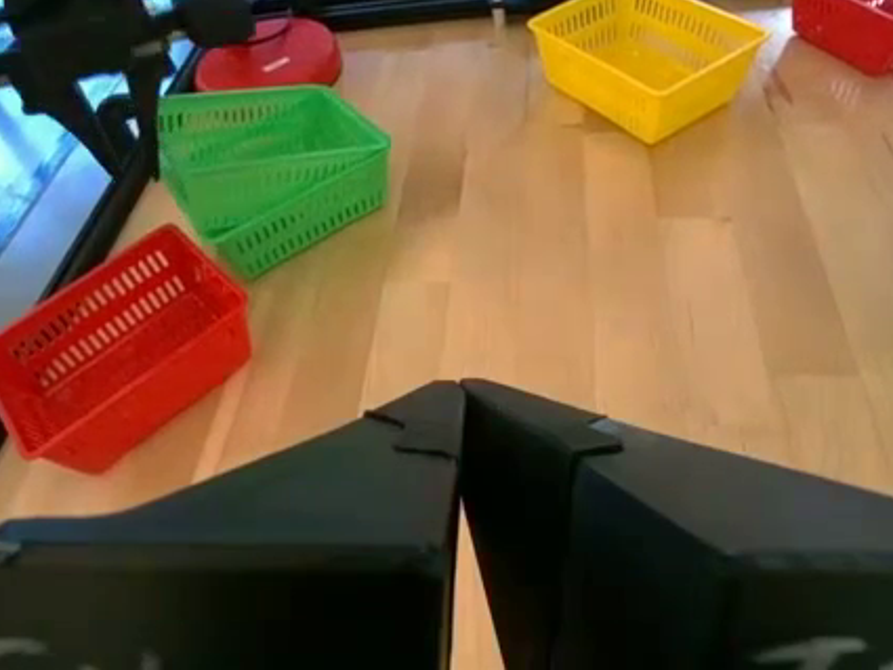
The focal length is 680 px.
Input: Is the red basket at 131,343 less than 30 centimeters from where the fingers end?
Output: Nope
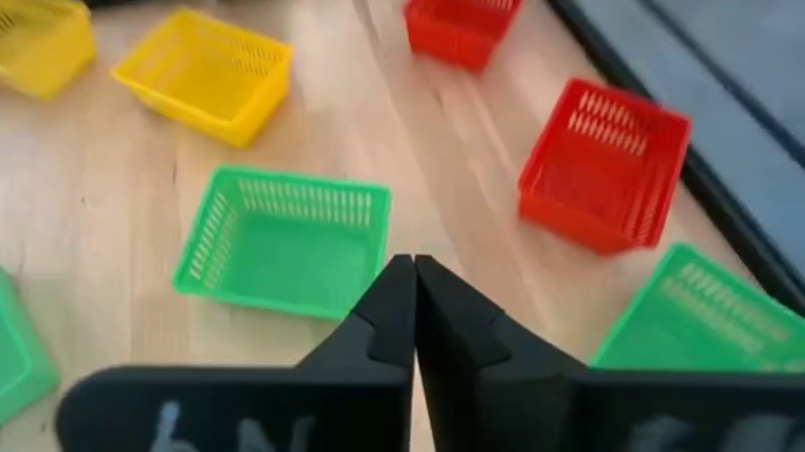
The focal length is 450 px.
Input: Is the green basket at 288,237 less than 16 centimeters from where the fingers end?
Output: Nope
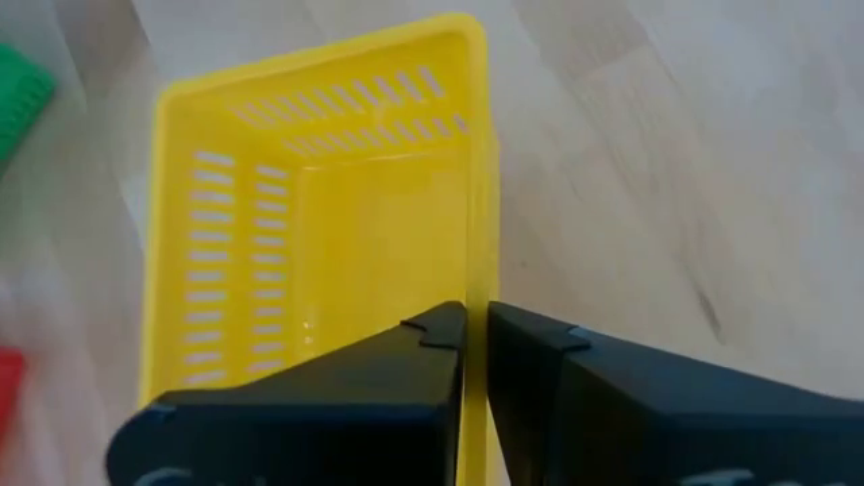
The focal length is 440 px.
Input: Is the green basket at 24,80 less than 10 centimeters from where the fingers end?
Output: Nope
